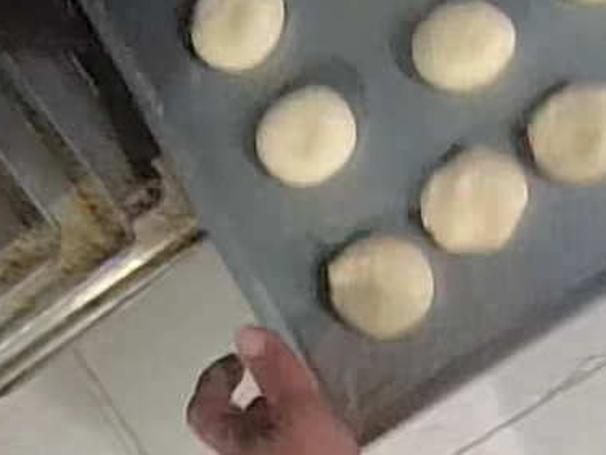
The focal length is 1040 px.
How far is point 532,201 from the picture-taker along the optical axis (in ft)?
1.686

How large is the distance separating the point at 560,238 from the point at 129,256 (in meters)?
0.346

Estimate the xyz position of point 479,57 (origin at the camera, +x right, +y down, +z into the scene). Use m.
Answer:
(0.087, -0.084, 0.502)

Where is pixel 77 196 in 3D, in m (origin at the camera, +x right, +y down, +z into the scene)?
(-0.121, -0.017, 0.571)

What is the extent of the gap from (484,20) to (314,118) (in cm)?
10.1

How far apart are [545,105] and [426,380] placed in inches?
5.98

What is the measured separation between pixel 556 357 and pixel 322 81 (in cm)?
47.6

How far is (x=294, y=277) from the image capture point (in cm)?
55.5

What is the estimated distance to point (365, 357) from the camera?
539 mm

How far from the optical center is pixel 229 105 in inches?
21.85

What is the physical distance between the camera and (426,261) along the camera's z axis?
52.5 cm

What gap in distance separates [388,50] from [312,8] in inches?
1.89

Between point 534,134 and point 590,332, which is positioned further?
point 590,332

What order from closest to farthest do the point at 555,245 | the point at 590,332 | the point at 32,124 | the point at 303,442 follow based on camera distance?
the point at 303,442
the point at 555,245
the point at 32,124
the point at 590,332

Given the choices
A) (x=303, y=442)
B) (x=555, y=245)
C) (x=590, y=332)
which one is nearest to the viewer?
(x=303, y=442)

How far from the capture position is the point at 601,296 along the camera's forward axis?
1.666ft

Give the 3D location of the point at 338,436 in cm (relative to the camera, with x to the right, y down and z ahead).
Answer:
(1.6, 9.3, 46.8)

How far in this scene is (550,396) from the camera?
3.044 feet

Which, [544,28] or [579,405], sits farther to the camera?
[579,405]

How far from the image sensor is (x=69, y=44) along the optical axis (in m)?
0.606

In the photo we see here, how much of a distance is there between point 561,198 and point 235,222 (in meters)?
0.173

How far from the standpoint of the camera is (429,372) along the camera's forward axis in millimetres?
529
